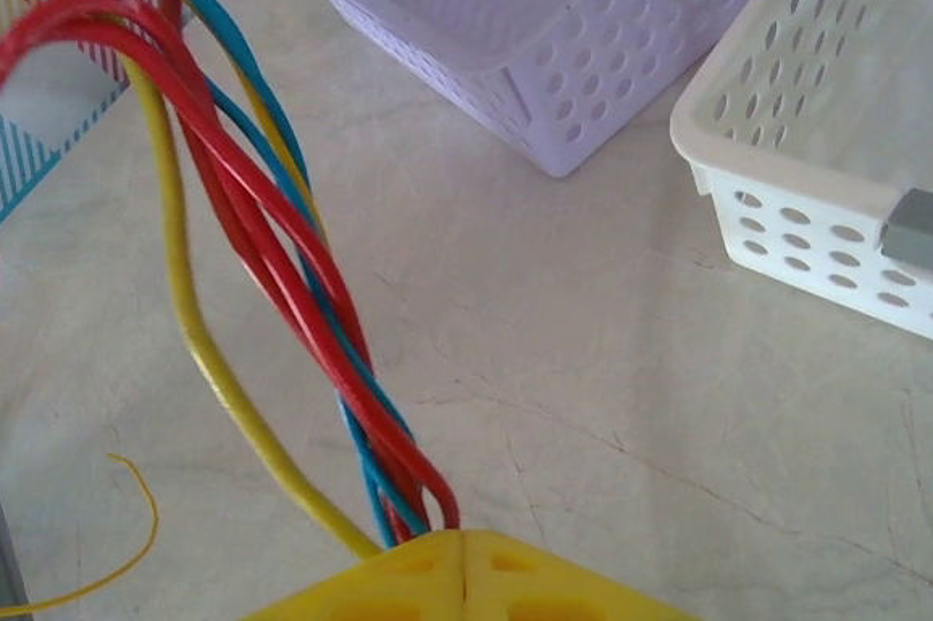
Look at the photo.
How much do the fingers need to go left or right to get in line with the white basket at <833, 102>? right 14.7 cm
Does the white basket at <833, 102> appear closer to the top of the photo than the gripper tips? yes
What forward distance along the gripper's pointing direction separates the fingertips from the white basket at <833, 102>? approximately 19.4 cm
